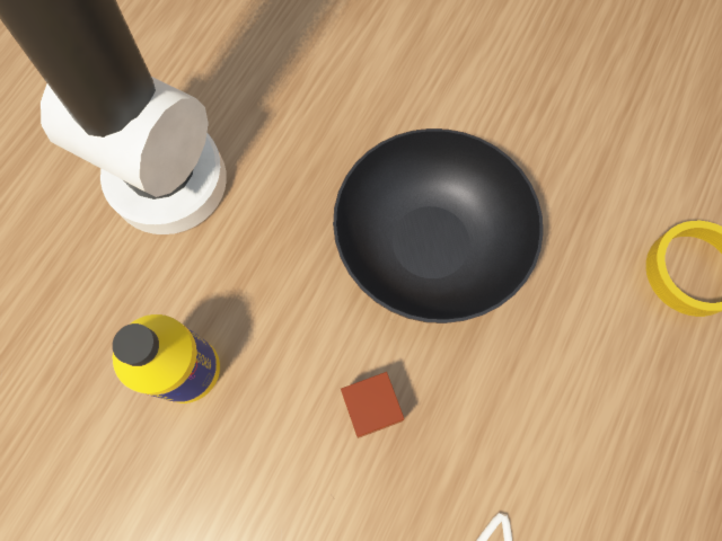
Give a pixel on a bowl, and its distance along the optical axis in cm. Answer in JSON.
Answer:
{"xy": [438, 225], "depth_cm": 59.1}

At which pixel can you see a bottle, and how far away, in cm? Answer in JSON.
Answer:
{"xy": [165, 360], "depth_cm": 44.3}

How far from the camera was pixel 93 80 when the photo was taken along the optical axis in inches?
15.82

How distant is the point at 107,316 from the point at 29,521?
0.626 feet

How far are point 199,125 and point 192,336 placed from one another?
18.6 centimetres

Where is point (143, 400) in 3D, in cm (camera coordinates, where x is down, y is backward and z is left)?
(12.2, -54.4, 20.3)

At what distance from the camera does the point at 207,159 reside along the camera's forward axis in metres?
0.581

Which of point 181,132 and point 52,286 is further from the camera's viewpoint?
point 52,286

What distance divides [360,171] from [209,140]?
15.9 centimetres

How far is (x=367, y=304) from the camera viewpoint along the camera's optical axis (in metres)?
0.570

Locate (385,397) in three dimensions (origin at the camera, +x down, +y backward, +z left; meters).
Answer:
(0.109, -0.501, -0.021)

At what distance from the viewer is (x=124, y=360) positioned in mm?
420

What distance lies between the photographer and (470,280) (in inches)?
22.41

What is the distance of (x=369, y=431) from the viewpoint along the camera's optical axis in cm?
49.2

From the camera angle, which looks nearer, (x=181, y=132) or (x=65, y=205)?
(x=181, y=132)

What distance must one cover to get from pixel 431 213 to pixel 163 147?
266 mm

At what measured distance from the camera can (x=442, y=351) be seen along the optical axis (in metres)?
0.556

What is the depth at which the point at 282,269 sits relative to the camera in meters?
0.582

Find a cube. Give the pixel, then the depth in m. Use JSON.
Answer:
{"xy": [372, 405], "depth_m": 0.499}

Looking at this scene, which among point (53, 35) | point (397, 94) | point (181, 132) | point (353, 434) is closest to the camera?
point (53, 35)
